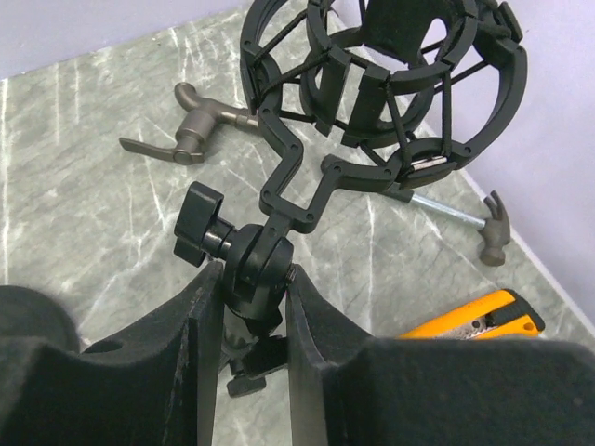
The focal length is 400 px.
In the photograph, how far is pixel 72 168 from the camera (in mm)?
321

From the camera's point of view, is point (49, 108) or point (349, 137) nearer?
point (349, 137)

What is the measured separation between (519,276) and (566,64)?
0.540 ft

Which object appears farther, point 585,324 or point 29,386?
point 585,324

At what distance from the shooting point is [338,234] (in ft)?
1.097

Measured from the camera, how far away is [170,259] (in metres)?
0.304

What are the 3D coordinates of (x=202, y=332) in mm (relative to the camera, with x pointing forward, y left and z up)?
(93, 22, -25)

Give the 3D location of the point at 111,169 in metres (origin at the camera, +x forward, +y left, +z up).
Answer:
(0.326, 0.156, 0.045)

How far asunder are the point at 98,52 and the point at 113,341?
0.385 metres

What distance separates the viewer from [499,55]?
0.475 feet

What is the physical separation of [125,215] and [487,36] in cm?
27.1

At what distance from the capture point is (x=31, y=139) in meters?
0.325

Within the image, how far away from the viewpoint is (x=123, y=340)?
7.6cm

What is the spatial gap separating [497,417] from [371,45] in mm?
142

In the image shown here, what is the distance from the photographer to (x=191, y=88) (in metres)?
0.352

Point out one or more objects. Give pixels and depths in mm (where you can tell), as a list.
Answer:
- swivel joint [255,265]: 116 mm
- shock mount [306,199]

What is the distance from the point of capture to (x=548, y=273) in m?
0.352

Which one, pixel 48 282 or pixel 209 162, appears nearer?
pixel 48 282
